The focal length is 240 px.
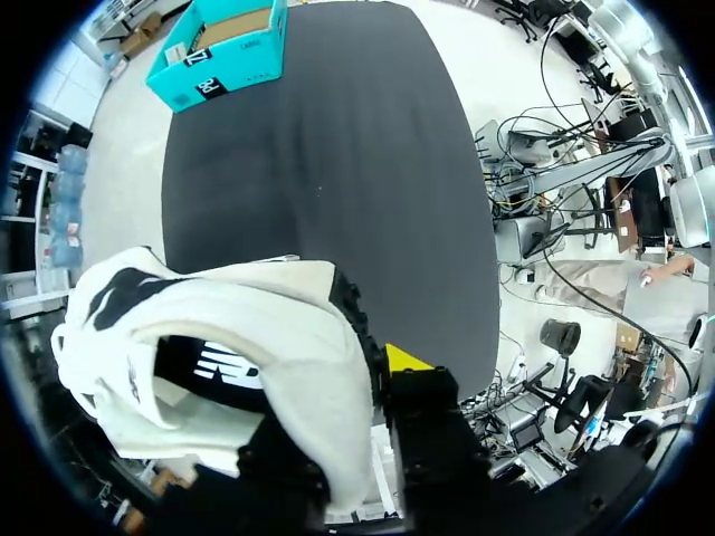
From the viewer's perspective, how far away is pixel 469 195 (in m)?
0.450

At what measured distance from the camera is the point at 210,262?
380 mm

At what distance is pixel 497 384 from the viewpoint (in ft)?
4.412

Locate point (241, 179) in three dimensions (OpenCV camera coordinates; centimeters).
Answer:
(-23.5, -15.4, 38.4)

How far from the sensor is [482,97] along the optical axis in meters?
1.262

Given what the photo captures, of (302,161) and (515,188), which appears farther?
(515,188)

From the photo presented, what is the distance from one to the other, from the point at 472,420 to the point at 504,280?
1.004 meters

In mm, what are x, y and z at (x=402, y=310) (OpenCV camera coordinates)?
(70, 96, 436)

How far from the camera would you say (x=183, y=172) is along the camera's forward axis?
362 mm

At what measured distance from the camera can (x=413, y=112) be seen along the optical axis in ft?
1.400

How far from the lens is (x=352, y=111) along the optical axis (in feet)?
1.340

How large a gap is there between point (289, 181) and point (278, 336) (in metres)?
0.379

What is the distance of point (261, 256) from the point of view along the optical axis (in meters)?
0.395

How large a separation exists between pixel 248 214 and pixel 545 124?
2.365 metres

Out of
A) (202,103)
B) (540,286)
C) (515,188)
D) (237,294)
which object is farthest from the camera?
(540,286)

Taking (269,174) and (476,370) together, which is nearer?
(269,174)

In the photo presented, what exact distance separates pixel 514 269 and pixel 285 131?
1.504m

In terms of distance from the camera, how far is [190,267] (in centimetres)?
37.3

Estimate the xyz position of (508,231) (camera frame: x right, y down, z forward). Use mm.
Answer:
(716, -143, 1019)

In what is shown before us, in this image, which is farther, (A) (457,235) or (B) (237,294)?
(A) (457,235)

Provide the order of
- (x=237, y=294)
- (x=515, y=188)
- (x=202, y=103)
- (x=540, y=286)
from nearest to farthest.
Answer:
(x=237, y=294) → (x=202, y=103) → (x=515, y=188) → (x=540, y=286)

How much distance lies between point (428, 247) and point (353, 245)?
143 mm

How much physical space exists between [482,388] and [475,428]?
127.7cm
